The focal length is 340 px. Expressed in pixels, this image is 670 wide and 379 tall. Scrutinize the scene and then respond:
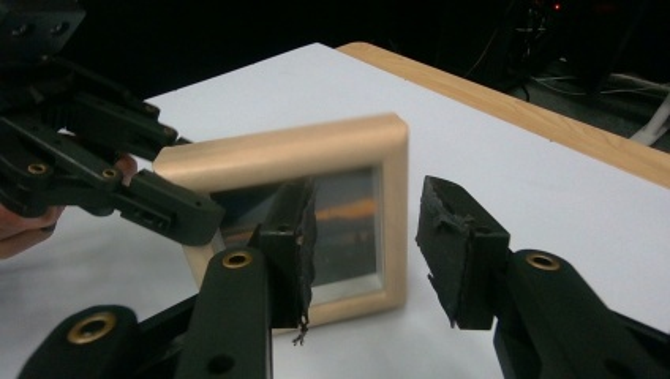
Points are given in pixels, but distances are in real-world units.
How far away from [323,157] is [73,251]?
0.794ft

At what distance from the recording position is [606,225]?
0.270m

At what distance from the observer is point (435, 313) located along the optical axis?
0.223 m

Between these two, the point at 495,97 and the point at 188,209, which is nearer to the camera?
the point at 188,209

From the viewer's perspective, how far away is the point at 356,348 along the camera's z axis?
0.686 ft

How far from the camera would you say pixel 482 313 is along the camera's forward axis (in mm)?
75

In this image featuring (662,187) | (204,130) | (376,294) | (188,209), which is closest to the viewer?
(188,209)

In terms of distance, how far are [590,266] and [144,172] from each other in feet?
0.945

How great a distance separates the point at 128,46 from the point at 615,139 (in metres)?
0.878

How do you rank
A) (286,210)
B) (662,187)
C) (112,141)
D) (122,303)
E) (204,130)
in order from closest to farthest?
1. (286,210)
2. (112,141)
3. (122,303)
4. (662,187)
5. (204,130)

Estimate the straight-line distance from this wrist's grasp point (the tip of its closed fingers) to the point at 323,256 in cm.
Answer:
9.2

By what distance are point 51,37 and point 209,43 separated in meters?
0.774

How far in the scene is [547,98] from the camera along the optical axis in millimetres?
1622

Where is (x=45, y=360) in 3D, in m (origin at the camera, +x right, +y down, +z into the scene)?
(-0.041, 0.024, 0.049)

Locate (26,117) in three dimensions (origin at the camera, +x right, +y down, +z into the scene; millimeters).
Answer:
(-126, -29, 139)

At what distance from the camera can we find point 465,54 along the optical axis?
4.506 feet

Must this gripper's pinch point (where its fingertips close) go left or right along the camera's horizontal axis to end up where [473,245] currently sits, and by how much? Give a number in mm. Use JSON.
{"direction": "right", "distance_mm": 20}

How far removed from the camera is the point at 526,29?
1.614 meters

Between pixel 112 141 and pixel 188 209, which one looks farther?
pixel 112 141

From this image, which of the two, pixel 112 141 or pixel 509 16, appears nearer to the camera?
pixel 112 141

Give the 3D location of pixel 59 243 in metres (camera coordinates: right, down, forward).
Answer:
(-0.225, 0.045, 0.278)

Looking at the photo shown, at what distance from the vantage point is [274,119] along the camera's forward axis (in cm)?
41.1

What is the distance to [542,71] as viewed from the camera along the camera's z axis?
1829 millimetres

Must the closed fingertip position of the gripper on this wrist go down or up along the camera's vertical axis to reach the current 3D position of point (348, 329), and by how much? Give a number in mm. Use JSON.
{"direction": "down", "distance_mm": 83}

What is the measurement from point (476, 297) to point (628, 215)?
11.43 inches

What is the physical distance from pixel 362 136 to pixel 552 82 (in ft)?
6.553

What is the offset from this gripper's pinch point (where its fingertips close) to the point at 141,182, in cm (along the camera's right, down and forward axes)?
(-8.8, -0.9, 2.8)
